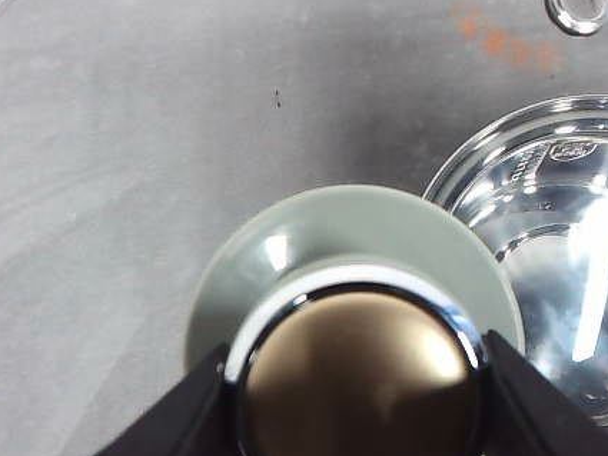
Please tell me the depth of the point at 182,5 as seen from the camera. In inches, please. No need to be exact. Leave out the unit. 24
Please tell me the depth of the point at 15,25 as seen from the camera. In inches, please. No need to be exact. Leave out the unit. 25
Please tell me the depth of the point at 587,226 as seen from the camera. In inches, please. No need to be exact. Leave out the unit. 18
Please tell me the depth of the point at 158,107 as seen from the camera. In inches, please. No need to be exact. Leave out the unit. 23
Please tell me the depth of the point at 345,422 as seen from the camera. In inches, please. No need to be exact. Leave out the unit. 4
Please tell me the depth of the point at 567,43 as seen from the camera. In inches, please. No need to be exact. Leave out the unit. 22
